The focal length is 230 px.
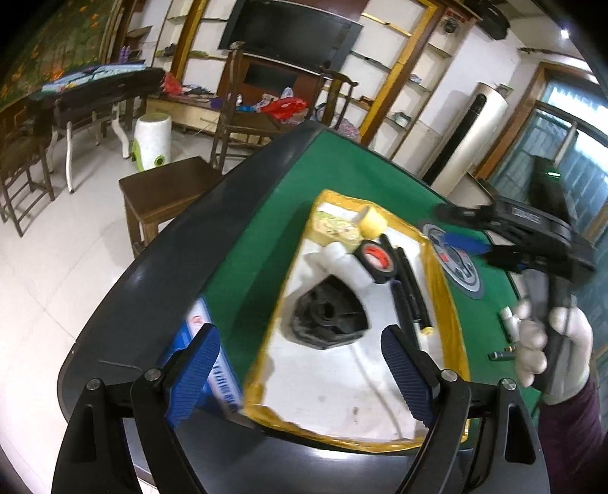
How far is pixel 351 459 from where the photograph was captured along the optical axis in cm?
13.1

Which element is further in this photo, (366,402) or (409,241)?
(409,241)

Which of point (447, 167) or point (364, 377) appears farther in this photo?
point (447, 167)

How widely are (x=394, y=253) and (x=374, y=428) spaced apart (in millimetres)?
233

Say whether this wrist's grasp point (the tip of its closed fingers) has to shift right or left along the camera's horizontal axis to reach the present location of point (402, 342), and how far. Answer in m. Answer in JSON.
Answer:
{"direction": "right", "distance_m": 0.043}

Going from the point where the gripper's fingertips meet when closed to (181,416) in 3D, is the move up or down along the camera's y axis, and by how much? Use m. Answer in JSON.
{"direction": "down", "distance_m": 0.019}

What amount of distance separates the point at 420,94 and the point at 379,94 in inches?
17.09

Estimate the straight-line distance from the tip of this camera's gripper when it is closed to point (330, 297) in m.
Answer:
0.08

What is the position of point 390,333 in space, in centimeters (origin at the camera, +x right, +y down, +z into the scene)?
(4.0, 3.2, 9.5)

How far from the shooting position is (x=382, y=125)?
6.404 feet

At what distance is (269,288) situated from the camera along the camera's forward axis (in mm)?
215

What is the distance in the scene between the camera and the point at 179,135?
1.83 metres

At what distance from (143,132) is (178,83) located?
1236mm

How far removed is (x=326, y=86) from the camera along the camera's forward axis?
5.875ft

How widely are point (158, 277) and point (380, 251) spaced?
26.3cm

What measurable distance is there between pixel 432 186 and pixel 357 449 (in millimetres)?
2277

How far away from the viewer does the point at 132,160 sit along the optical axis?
4.443ft

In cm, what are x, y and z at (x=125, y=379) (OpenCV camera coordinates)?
(-11.9, 8.0, 11.1)

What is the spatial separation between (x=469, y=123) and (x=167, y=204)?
7.407 feet

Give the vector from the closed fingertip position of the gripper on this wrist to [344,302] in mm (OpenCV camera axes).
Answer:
(41, 2, 77)

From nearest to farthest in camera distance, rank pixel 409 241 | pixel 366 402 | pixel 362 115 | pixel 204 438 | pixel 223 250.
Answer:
pixel 204 438
pixel 366 402
pixel 223 250
pixel 409 241
pixel 362 115

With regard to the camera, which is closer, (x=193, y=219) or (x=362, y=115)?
(x=193, y=219)

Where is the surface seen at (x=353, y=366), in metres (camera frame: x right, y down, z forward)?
(0.047, 0.092, 0.186)

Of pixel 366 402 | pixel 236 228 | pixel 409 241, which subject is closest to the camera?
pixel 366 402

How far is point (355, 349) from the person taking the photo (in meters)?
0.20

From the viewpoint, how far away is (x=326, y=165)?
1.541 ft

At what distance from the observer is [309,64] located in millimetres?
1596
